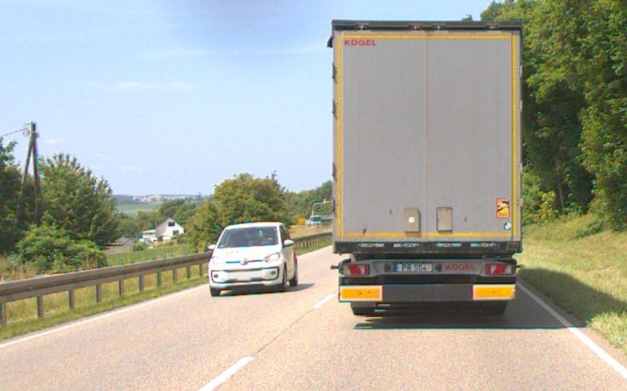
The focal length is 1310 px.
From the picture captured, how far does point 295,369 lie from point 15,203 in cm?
6369

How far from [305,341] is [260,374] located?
3344 mm

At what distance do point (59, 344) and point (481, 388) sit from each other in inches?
334

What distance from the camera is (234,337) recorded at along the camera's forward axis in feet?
57.0

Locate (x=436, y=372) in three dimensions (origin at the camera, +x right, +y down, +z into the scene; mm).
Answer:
(1198, 1656, 12818)

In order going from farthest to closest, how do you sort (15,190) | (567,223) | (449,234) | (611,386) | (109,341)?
(15,190)
(567,223)
(109,341)
(449,234)
(611,386)

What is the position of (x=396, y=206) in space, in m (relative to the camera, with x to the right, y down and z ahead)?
(1.07, 0.14, 17.04)

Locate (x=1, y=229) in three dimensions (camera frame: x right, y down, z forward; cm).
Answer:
(-1673, 178, 7359)

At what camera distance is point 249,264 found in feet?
96.5

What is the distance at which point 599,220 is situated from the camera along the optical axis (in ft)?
210

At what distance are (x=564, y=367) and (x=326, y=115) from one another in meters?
5.31

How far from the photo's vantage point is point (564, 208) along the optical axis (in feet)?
255

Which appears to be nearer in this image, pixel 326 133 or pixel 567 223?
pixel 326 133

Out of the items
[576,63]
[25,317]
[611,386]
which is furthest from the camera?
[576,63]

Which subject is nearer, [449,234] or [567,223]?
[449,234]

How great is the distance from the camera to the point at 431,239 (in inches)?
665

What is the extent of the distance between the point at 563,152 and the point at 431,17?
199ft

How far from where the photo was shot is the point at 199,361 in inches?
574

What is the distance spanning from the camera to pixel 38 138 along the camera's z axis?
250 feet

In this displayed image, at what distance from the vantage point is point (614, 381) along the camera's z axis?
468 inches

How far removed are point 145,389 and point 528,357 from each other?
4206mm

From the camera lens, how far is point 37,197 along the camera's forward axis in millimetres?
75984

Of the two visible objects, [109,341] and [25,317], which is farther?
[25,317]
